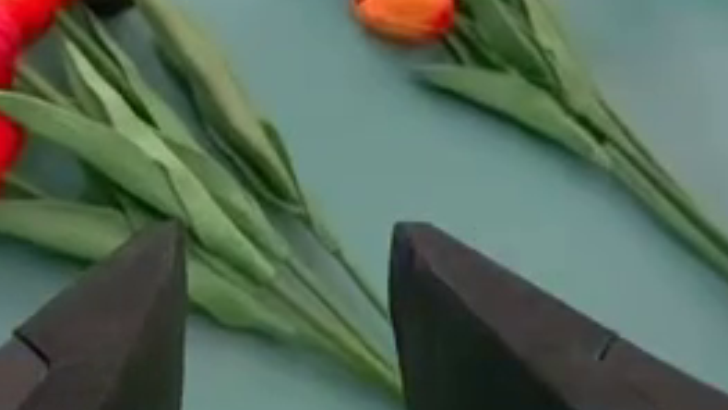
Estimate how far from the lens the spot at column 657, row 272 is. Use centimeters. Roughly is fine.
42 cm
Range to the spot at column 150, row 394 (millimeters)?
77 mm
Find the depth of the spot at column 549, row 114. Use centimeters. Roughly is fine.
41 cm
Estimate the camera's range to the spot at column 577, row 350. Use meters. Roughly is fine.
0.08 m
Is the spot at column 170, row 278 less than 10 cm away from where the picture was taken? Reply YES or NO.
YES
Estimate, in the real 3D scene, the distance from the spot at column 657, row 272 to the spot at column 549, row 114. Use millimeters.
82 mm
